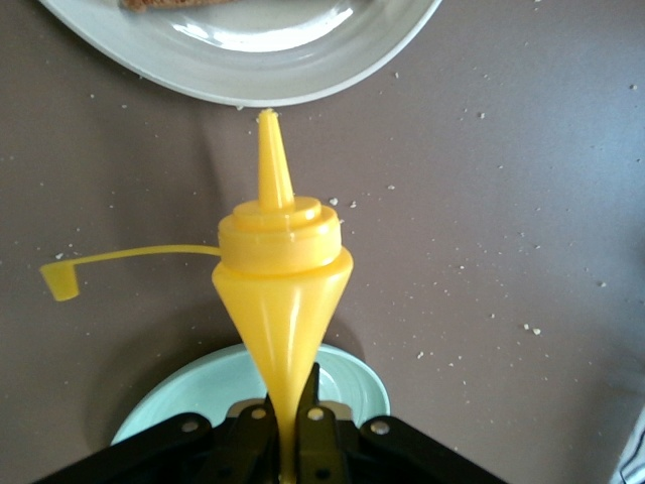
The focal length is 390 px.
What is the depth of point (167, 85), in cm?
15.8
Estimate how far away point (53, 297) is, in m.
0.206
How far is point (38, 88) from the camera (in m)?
0.167
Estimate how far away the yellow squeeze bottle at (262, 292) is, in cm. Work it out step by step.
Real size ≈ 4.0 cm
Edge pixels: (212, 279), (332, 311)
Apparent size = sqrt((332 - 212)^2 + (311 - 279)^2) = 124 px
Depth = focal length * real size / apparent size = 390 * 4.0 / 124 = 12.6 cm
